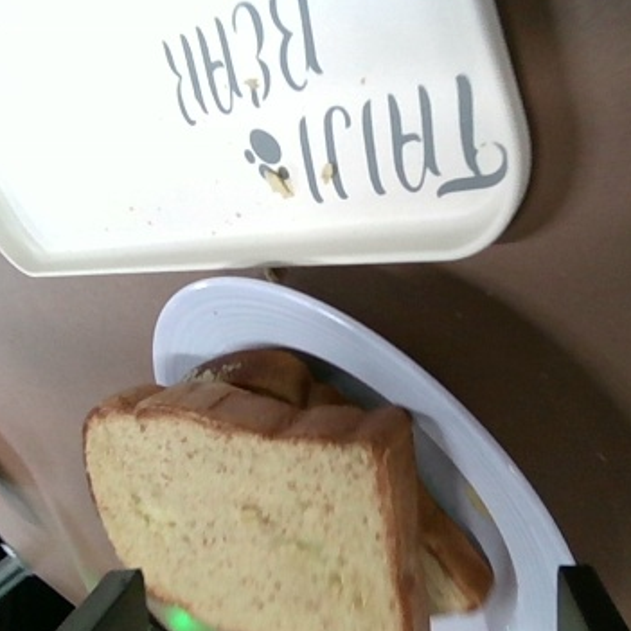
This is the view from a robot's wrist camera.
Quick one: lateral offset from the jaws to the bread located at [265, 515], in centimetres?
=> Close to 3.6 cm left.
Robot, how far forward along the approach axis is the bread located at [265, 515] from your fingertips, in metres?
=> 0.080 m from the fingertips.
